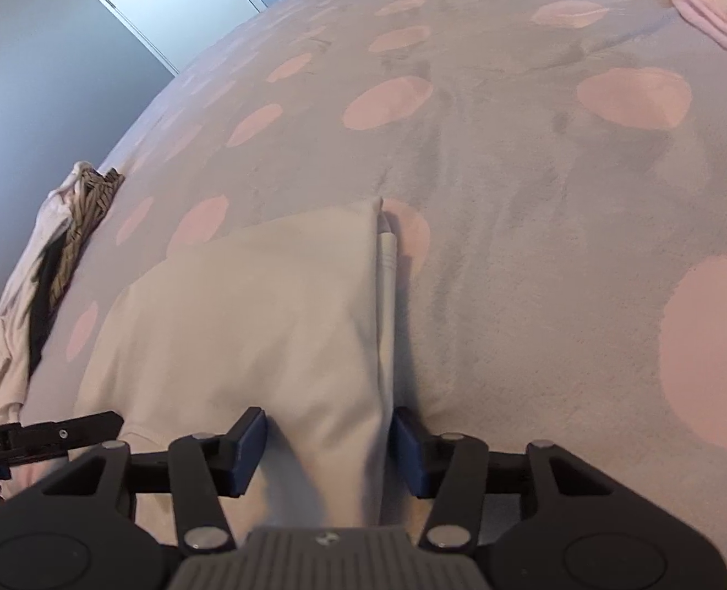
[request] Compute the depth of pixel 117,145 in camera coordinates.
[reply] About 107.3cm.
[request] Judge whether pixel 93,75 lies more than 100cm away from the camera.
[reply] Yep.
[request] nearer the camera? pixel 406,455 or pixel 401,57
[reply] Pixel 406,455.
